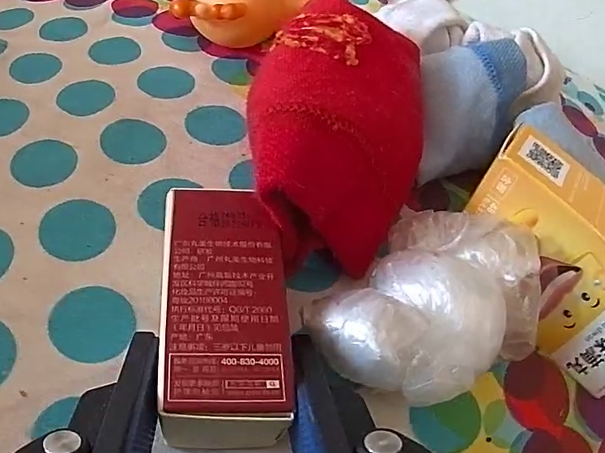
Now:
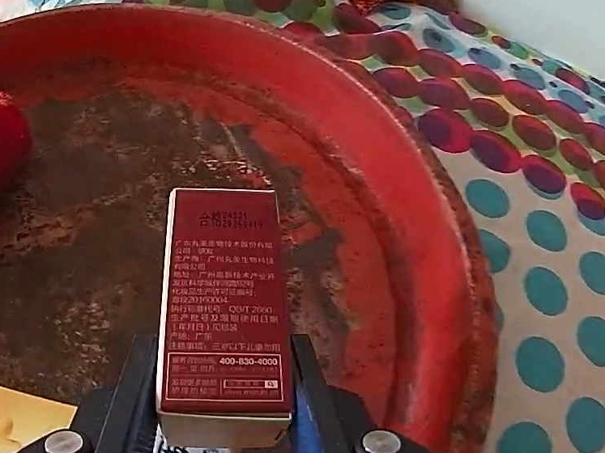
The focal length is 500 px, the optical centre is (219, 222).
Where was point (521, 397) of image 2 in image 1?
out of view
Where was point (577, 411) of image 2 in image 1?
[30, 151]
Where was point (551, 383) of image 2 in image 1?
[6, 130]
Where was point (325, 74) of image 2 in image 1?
out of view
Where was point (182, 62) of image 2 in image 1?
out of view
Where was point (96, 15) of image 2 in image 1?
out of view
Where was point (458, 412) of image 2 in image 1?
out of view
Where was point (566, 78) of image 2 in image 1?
out of view
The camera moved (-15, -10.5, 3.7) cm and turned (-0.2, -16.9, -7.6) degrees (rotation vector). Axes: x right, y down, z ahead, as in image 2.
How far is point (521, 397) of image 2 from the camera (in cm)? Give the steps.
Same point in image 1: out of view, so can't triangulate
Estimated depth ≈ 15.3 cm
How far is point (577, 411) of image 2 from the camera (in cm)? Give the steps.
Same point in image 1: (30, 151)
Lens distortion: too large to triangulate
Estimated depth ≈ 14.6 cm
